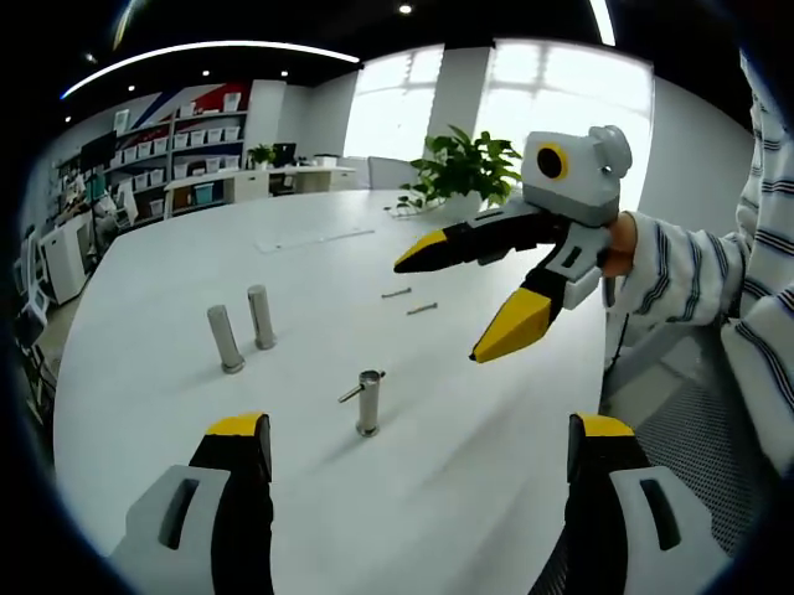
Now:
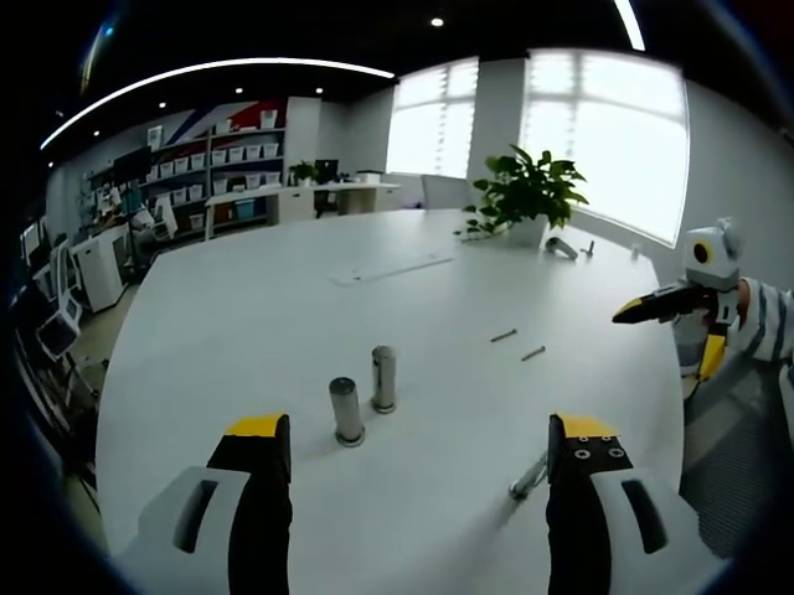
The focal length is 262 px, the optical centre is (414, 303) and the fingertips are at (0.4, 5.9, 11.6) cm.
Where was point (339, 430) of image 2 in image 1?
[223, 360]
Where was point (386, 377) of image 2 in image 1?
[260, 312]
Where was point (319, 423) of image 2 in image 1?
[212, 356]
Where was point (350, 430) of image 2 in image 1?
[228, 356]
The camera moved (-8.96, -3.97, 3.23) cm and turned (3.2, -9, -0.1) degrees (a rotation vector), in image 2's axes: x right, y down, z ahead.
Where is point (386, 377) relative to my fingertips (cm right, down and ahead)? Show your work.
Match in image 1: (260, 312)
Lens distortion: too large to triangulate
Depth ≈ 20.8 cm
Right of the camera ≈ -2.3 cm
Down from the camera ≈ 6.1 cm
From the fingertips = (right, down, depth) − fingertips = (-2.3, 6.1, 20.8) − (0.4, 5.9, 11.6) = (-2.7, 0.2, 9.2) cm
Would closing now pinch that exact spot? no
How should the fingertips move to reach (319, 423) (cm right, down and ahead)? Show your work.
Match in image 1: (212, 356)
Lens distortion: significant, but it mostly cancels in the depth
Corrected for the turn = (212, 356) rotated by (-3.2, 9, 0.1) degrees = (269, 365)
Parallax in y = 365 − 423 = -58 px
Pixels from centre = 365 − 303 = 62 px
Depth = (focal length × move down − pixels from centre × move ahead) ÷ parallax = (262 × (-3.97) − 62 × 3.23) ÷ (-58) = (-1040.14 − 200.26) ÷ (-58) = -1240.4 ÷ (-58) = 21.4 cm
Right of the camera ≈ -8.9 cm
Down from the camera ≈ 11.2 cm
From the fingertips = (right, down, depth) − fingertips = (-8.9, 11.2, 21.4) − (0.4, 5.9, 11.6) = (-9.3, 5.3, 9.8) cm
Would closing now pinch that exact spot? no
